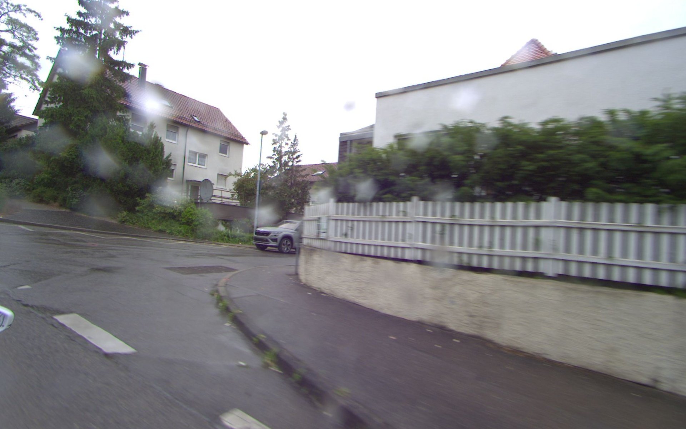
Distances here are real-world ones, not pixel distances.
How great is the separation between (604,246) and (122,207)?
1943 cm

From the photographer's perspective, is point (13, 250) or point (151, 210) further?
point (151, 210)

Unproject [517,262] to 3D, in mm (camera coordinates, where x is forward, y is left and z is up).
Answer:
(4571, -2249, -485)

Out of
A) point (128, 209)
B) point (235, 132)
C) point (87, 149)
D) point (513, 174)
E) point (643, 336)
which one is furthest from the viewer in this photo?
point (235, 132)

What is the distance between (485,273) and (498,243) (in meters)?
0.43

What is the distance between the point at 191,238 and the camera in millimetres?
16787

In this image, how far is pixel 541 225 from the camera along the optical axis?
14.4 ft

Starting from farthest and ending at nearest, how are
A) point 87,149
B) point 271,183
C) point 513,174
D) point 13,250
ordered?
point 271,183 > point 87,149 > point 13,250 > point 513,174

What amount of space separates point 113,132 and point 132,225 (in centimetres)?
478

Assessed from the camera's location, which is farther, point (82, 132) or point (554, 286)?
point (82, 132)

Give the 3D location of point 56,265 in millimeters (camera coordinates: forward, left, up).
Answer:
(7112, 5802, -805)

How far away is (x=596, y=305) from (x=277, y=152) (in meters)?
20.5

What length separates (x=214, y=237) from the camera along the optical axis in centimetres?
1751

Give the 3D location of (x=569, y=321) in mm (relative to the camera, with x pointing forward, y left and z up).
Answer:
(4185, -2669, -1107)

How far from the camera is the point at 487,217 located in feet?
15.7

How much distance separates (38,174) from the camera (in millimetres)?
21931

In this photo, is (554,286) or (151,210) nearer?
(554,286)

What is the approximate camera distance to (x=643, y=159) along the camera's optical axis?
4211mm

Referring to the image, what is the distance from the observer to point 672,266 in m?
3.74

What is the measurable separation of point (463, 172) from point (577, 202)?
1451 millimetres

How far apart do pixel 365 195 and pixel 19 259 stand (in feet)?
23.3

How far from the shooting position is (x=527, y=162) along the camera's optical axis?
4.60 m

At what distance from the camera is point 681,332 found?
366 centimetres
